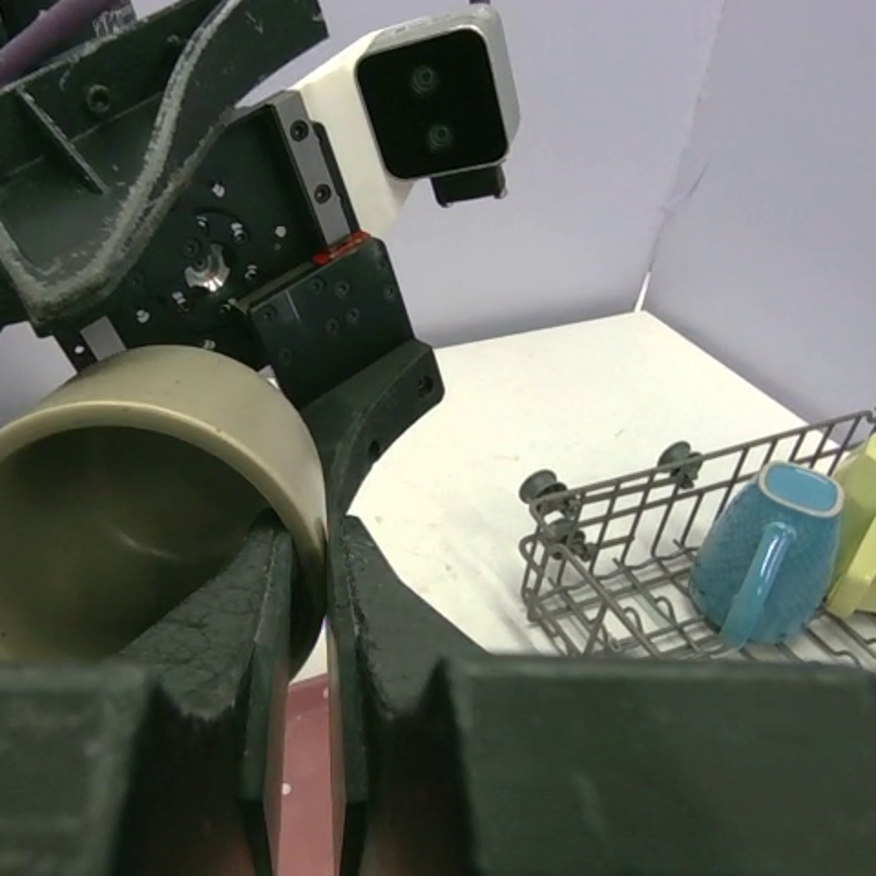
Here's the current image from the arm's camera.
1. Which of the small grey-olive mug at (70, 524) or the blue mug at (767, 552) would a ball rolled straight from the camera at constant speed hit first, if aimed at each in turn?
The small grey-olive mug.
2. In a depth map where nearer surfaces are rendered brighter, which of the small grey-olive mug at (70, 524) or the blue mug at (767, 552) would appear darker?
The blue mug.
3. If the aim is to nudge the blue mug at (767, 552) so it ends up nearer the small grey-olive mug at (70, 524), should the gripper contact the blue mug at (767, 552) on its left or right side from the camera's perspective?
Right.
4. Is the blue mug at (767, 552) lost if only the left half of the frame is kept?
Yes.
